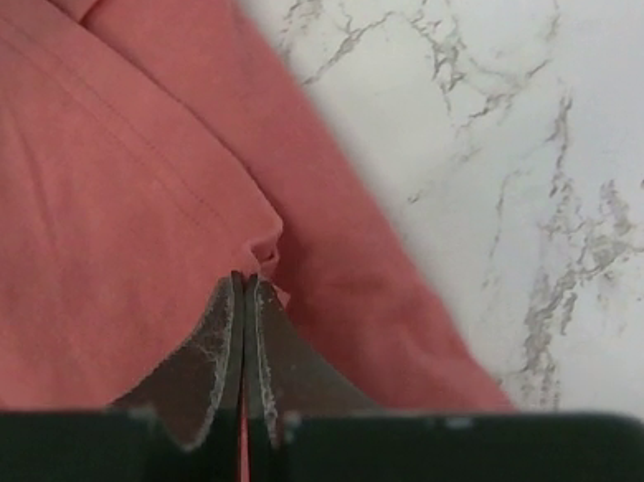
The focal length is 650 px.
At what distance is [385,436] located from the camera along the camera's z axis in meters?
0.034

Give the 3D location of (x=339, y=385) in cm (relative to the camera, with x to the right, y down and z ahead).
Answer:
(0.2, 2.0, 9.0)

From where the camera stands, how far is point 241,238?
0.574 ft

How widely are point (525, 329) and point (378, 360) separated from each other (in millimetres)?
43

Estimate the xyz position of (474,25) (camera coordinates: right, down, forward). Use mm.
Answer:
(48, -69, 207)

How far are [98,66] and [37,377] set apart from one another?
9.9cm

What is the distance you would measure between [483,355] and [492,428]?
146 mm

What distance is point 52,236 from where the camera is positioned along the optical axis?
189 millimetres

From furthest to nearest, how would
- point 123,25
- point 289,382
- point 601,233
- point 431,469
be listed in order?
1. point 123,25
2. point 601,233
3. point 289,382
4. point 431,469

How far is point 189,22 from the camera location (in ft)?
0.652

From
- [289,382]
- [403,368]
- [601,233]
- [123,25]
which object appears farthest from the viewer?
[123,25]

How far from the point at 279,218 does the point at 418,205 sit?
0.044 meters

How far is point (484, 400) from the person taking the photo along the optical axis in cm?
16.1

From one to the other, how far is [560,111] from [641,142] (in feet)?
0.075

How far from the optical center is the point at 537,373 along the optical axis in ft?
0.568

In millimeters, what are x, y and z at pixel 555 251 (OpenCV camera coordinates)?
(63, 3, 182)

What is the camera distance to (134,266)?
0.184 meters

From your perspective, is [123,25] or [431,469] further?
[123,25]

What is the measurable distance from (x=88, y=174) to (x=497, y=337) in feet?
0.419

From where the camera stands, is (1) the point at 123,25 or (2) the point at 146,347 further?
(1) the point at 123,25

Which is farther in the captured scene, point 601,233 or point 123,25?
point 123,25

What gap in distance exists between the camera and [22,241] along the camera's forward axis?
0.188m

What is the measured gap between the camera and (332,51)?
211 millimetres
